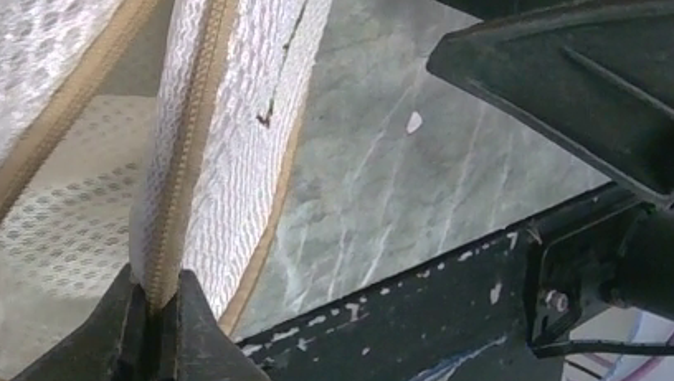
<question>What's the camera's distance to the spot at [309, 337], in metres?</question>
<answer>Approximately 0.318 metres.</answer>
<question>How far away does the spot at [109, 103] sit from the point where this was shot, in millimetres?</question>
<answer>Approximately 136 millimetres.</answer>
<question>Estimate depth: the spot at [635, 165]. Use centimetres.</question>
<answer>Approximately 23.1 centimetres.</answer>
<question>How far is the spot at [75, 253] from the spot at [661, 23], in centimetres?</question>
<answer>Approximately 16.5 centimetres.</answer>
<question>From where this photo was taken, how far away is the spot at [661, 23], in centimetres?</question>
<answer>Approximately 21.0 centimetres.</answer>
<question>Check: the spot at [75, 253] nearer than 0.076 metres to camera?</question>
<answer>No.</answer>
